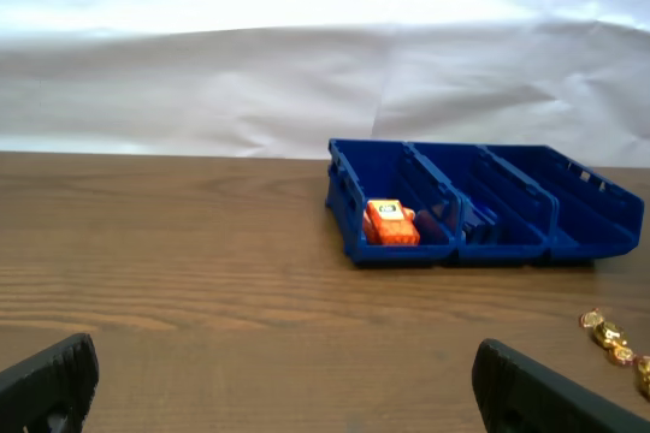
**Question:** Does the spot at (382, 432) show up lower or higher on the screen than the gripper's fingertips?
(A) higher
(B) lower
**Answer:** (B) lower

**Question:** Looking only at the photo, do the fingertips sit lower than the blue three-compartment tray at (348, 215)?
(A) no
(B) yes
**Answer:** (B) yes

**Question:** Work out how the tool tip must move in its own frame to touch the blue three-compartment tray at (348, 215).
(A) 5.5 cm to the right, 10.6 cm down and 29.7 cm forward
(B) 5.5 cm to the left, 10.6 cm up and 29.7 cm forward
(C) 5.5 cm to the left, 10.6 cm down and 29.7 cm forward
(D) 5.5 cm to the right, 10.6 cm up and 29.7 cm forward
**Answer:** (A) 5.5 cm to the right, 10.6 cm down and 29.7 cm forward

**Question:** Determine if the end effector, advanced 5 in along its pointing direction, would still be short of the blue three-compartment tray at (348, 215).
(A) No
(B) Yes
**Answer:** (B) Yes

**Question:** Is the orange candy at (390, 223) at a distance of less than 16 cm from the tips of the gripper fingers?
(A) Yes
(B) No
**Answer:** (B) No

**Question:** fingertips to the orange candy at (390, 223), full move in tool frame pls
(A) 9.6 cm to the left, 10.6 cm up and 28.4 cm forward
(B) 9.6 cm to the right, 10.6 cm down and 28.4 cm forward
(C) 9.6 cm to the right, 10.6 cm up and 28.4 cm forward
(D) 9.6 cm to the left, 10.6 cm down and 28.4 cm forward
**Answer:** (B) 9.6 cm to the right, 10.6 cm down and 28.4 cm forward

